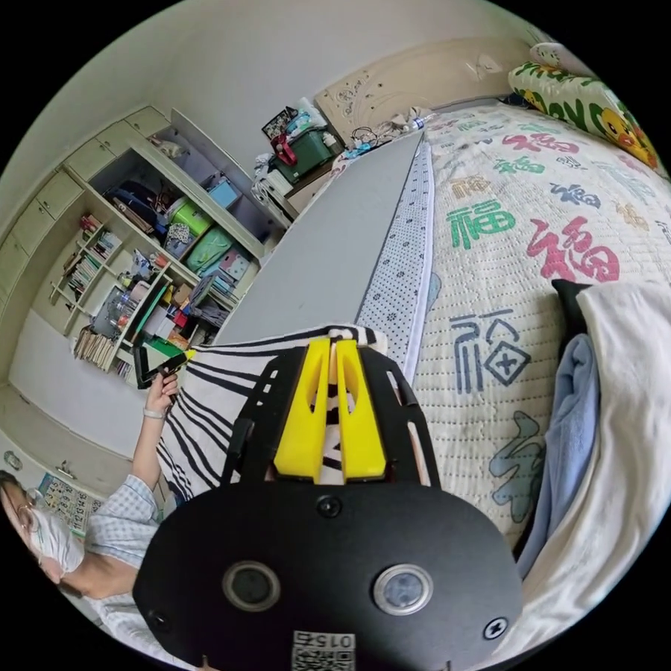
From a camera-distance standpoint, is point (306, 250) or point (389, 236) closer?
point (389, 236)

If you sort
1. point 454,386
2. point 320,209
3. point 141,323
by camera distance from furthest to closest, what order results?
point 141,323 → point 320,209 → point 454,386

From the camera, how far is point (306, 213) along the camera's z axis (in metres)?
0.889

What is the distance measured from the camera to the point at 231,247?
2.568 metres

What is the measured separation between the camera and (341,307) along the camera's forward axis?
326 mm

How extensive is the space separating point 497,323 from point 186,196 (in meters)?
3.195

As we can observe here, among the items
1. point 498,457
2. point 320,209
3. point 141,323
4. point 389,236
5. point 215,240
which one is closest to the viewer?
point 498,457

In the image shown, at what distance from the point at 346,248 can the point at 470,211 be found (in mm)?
255

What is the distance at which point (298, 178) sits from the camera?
193.9cm

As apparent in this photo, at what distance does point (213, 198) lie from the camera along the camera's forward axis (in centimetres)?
217.3

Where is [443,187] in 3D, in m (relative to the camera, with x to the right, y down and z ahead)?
(0.243, -0.332, 0.372)

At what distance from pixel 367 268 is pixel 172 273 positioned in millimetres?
2692

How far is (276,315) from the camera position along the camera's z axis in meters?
0.436

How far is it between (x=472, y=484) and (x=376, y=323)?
0.686 ft

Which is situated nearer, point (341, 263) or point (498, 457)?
point (498, 457)

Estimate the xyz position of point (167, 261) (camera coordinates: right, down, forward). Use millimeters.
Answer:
(-1934, -883, 1896)

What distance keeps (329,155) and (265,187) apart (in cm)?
74.9

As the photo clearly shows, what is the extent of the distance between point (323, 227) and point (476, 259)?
0.481m

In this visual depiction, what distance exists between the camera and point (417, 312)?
0.819 ft

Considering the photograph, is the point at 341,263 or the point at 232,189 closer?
the point at 341,263

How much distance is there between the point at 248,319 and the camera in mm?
532

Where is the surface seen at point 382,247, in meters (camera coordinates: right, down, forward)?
(0.085, -0.159, 0.361)

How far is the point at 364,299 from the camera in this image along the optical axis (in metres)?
0.310
